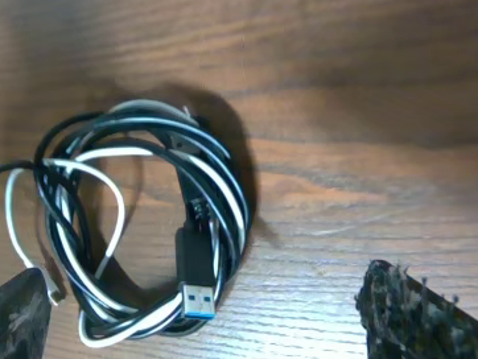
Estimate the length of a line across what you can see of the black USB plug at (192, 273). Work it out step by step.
Real size ≈ 1.4 cm
Edge pixels: (177, 274), (213, 272)
Size in pixels = √((213 - 177)² + (274 - 272)²) = 36 px
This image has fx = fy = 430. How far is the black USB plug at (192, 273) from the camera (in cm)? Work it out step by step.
Distance from the camera = focal length × real size / size in pixels = 430 × 1.4 / 36 = 16.7 cm
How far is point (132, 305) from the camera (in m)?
0.22
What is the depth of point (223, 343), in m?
0.20
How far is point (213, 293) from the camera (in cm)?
16.7
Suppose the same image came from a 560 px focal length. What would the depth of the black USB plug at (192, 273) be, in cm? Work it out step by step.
Distance from the camera = focal length × real size / size in pixels = 560 × 1.4 / 36 = 21.8 cm
